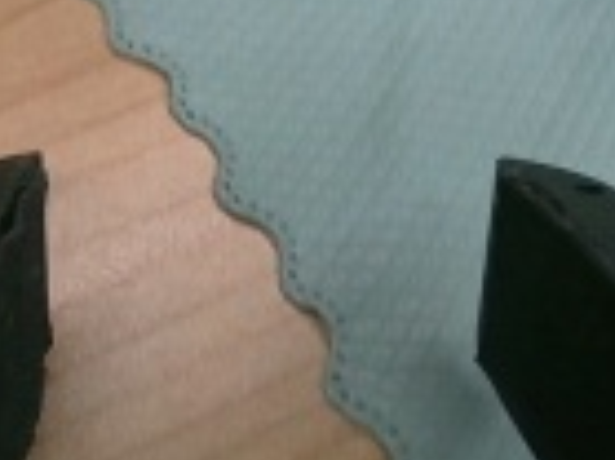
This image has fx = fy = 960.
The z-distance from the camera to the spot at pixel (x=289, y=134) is thirteen centimetres.
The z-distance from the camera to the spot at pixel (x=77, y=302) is eleven centimetres.
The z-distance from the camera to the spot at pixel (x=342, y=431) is eleven centimetres.
